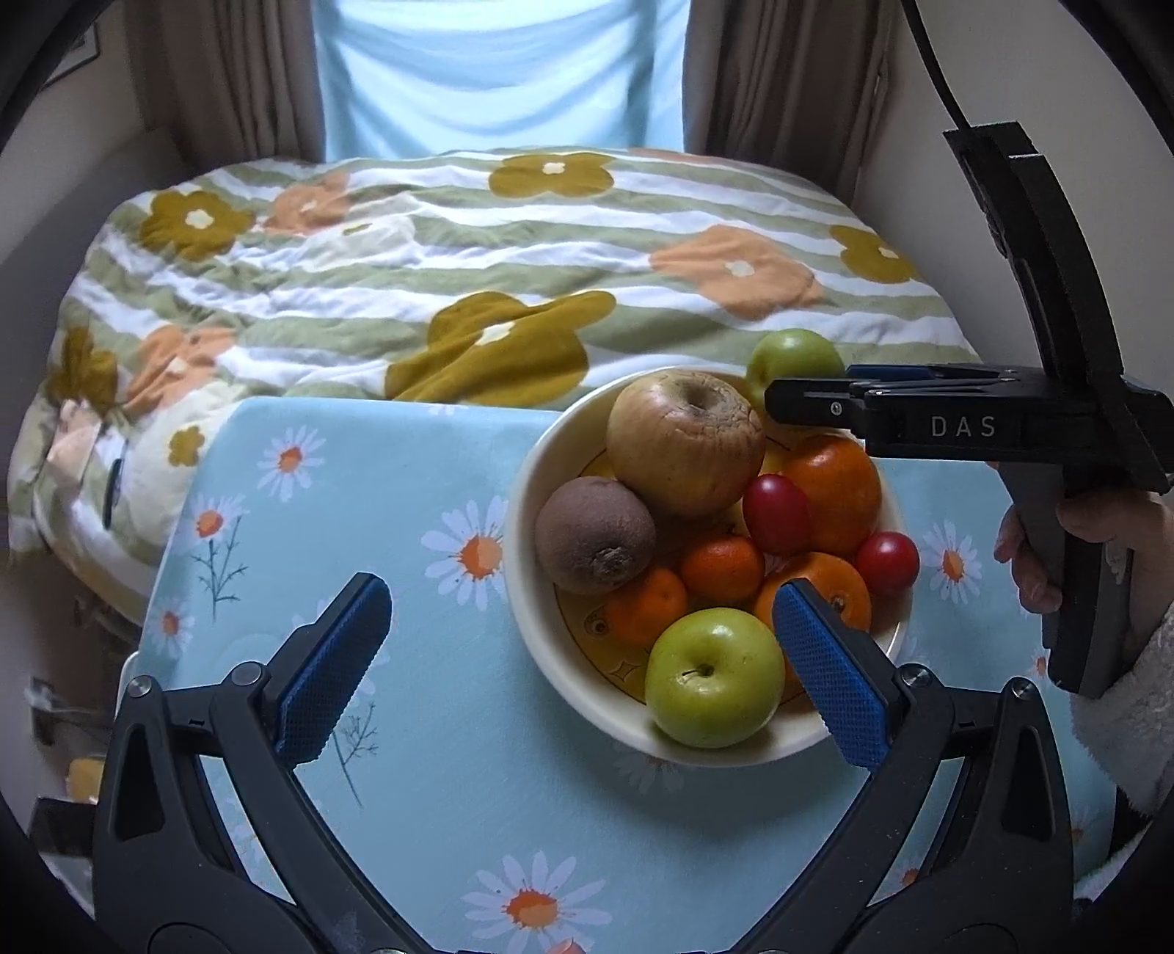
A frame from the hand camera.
the depth move for the green apple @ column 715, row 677 to reach the white bowl @ column 572, row 442, relative to the camera, is farther
Sliding the white bowl @ column 572, row 442 over to the green apple would move it in the image in this vertical direction: down.
Vertical direction in the photo, the kiwi to the green apple: down.
